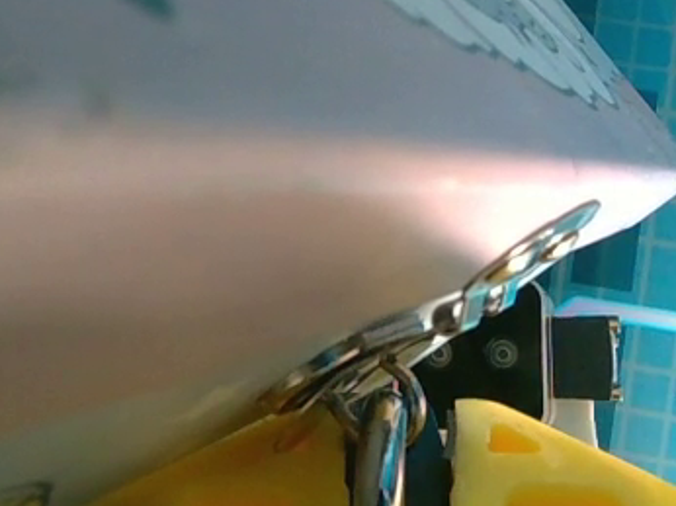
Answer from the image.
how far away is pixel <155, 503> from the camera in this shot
7.2 centimeters
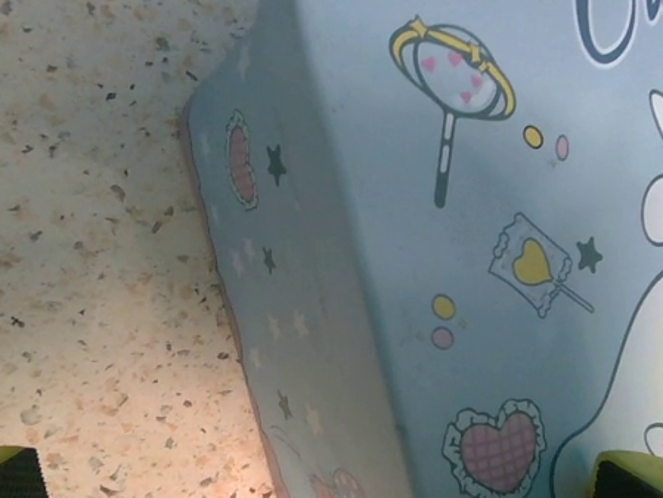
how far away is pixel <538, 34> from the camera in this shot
8.9 centimeters
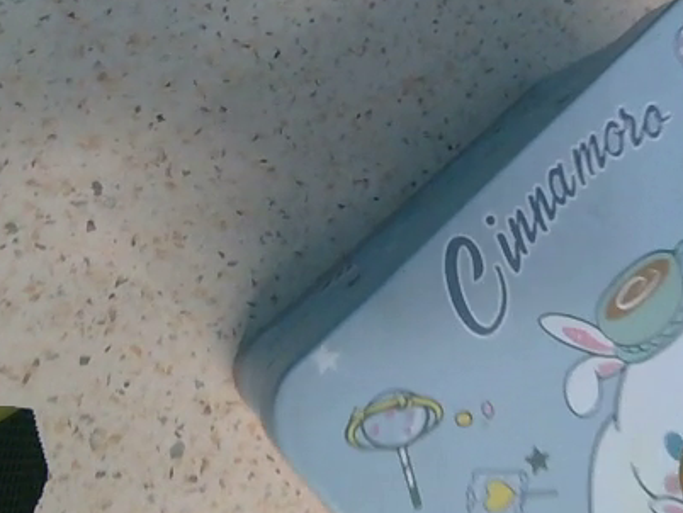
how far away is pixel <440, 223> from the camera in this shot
15.8 centimeters
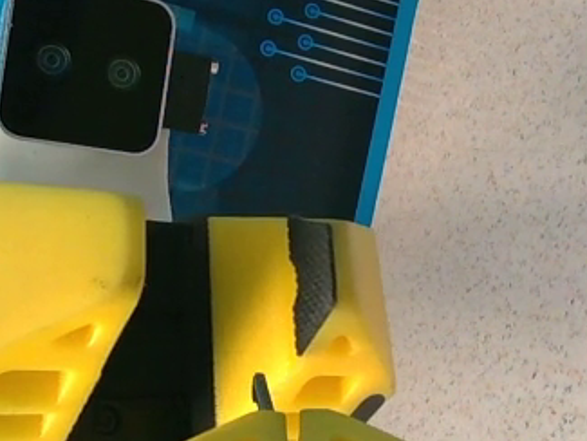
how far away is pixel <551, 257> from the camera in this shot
41.3 centimeters
